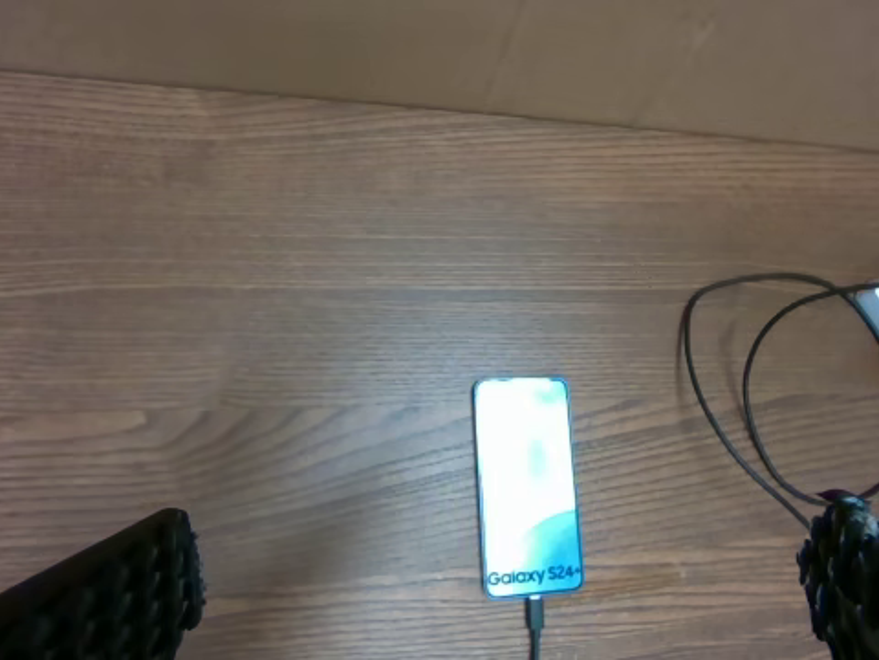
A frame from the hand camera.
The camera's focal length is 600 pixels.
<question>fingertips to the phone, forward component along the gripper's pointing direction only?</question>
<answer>Around 0.264 metres forward.</answer>
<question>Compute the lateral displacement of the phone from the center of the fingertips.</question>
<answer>Probably 0.033 metres right.</answer>
